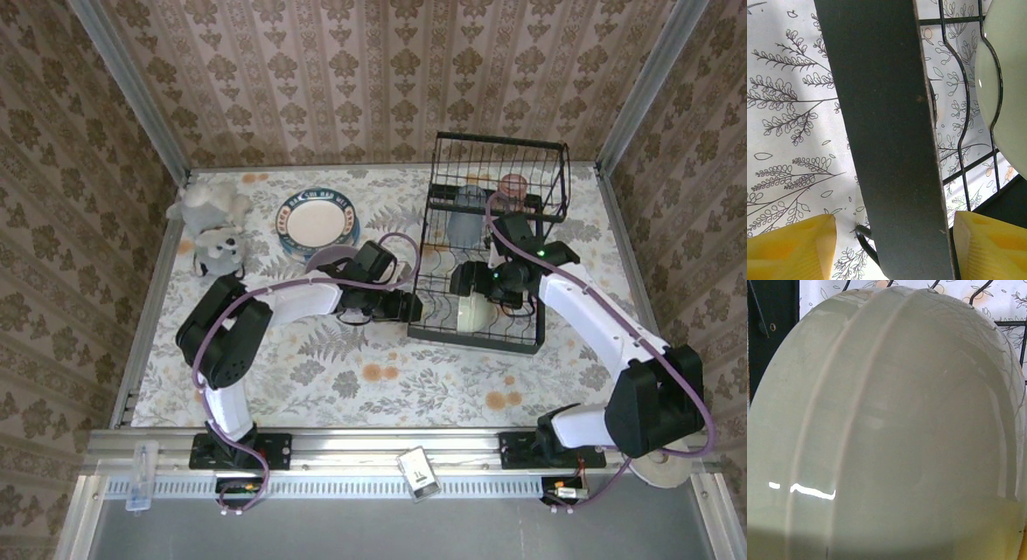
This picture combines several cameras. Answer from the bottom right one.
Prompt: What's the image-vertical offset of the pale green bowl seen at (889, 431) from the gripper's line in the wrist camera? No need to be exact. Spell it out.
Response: forty-seven millimetres up

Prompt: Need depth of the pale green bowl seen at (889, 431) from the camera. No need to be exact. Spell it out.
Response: fifty-five millimetres

